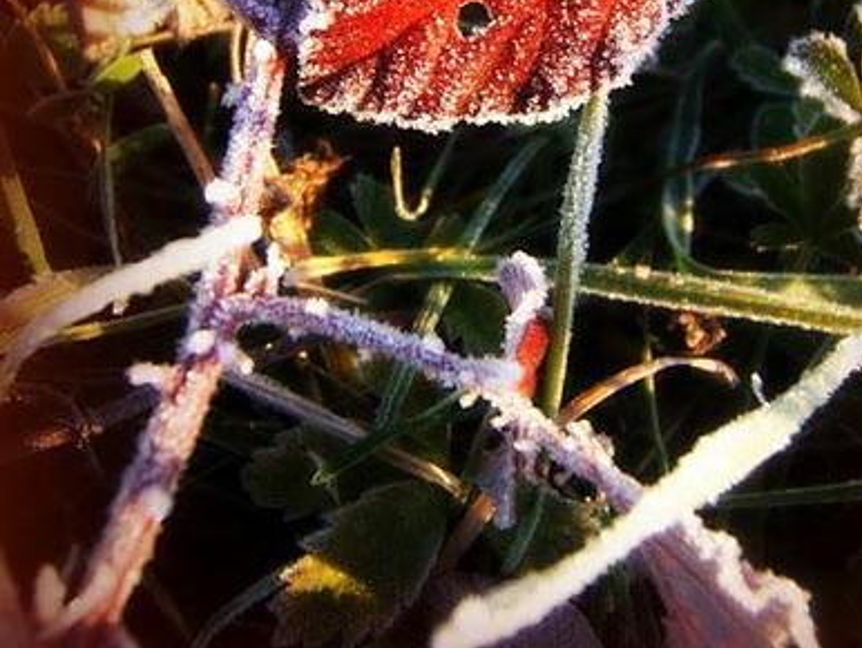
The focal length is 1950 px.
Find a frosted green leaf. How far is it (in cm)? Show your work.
Position in the image: (362, 568)
Endpoints: (278, 642), (438, 492)
Size in the image = √((438 - 278)² + (642 - 492)²) = 219 px
Physical size ≈ 2.4 cm
Depth = focal length × physical size / size in the image = 1950 × 2.4 / 219 = 21.4 cm
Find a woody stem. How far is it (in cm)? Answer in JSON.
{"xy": [177, 389], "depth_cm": 19.5}
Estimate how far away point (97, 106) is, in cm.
24.5
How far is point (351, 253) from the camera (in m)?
0.236
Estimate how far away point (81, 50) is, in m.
0.245
